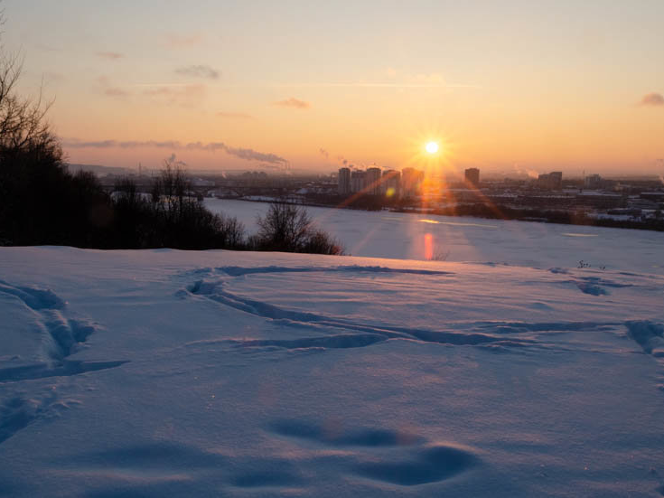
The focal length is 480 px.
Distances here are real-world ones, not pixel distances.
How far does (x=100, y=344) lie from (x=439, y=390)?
1.83 meters

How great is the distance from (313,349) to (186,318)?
984 millimetres

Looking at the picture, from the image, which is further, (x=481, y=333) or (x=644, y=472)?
(x=481, y=333)

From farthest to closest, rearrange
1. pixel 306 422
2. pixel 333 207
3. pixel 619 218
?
pixel 333 207
pixel 619 218
pixel 306 422

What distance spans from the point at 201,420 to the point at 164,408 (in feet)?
0.63

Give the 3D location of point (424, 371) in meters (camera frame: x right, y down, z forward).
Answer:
(0.47, 0.63, 2.55)

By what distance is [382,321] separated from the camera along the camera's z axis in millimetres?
3461

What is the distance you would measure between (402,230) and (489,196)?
114 feet

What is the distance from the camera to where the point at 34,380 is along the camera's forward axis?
2.12 metres

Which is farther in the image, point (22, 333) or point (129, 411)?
point (22, 333)

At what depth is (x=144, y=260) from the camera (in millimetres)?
5429

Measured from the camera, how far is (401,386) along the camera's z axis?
235 centimetres

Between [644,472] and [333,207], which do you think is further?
[333,207]

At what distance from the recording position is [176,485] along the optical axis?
4.85 ft

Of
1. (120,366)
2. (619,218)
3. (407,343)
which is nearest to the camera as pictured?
(120,366)

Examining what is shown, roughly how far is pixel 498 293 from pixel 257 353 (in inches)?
111

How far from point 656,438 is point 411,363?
41.8 inches

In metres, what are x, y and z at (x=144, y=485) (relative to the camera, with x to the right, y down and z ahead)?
(-0.58, 0.74, 1.47)

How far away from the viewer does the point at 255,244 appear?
21.7m

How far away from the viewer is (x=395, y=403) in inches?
85.1

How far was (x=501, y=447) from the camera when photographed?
1.85m

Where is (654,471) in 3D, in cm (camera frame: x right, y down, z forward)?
(111, 77, 178)

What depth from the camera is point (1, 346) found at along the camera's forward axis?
8.09 feet
